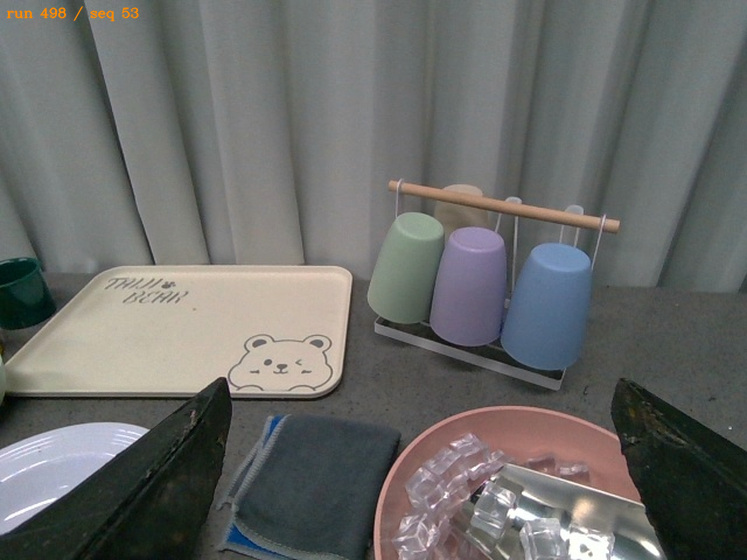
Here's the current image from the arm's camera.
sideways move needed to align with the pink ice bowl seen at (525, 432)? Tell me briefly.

10.5 cm right, more or less.

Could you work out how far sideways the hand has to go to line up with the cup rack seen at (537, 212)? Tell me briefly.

From here, 16.2 cm right.

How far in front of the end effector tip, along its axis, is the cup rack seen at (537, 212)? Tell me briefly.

That'd be 38.5 cm.

